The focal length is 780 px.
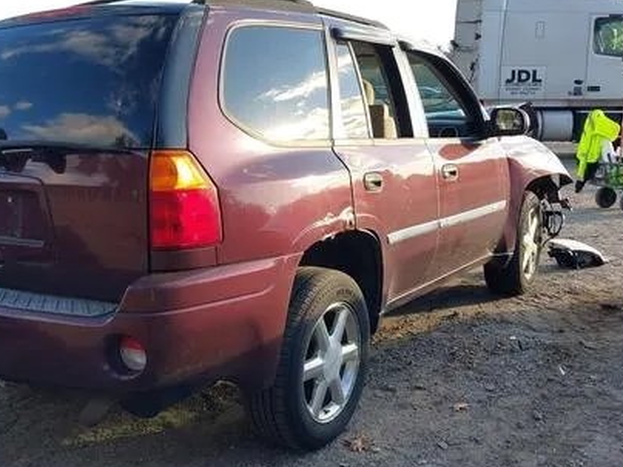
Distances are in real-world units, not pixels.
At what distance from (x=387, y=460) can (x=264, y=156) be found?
1452mm

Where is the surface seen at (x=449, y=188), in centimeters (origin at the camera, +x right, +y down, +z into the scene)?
(78, -26, 452)

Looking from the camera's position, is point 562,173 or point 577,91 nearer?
point 562,173

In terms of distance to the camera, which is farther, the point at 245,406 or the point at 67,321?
the point at 245,406

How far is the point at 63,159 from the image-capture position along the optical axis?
2.77 metres

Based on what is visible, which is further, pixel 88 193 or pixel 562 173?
pixel 562 173

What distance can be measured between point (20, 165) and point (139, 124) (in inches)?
20.4

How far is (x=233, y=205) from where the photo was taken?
9.34 feet

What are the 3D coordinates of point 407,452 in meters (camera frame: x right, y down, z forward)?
(0.43, 0.98, 3.53)

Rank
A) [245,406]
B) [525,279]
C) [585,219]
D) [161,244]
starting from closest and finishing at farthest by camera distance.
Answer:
1. [161,244]
2. [245,406]
3. [525,279]
4. [585,219]

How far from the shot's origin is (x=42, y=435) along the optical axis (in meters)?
3.60

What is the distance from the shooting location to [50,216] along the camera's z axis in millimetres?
2814

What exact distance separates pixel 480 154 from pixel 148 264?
115 inches

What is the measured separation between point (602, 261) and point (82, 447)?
17.3 ft

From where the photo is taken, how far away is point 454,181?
4591 millimetres

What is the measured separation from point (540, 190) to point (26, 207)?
452 cm

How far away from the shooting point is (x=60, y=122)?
9.33 feet

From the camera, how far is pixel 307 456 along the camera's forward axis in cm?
344

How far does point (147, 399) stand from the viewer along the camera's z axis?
2758 mm

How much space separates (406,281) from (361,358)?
635mm

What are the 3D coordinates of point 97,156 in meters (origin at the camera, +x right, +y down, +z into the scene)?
(-0.76, -0.28, 2.72)

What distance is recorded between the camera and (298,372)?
3.24 metres

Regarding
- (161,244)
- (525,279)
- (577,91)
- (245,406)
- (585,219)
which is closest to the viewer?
(161,244)
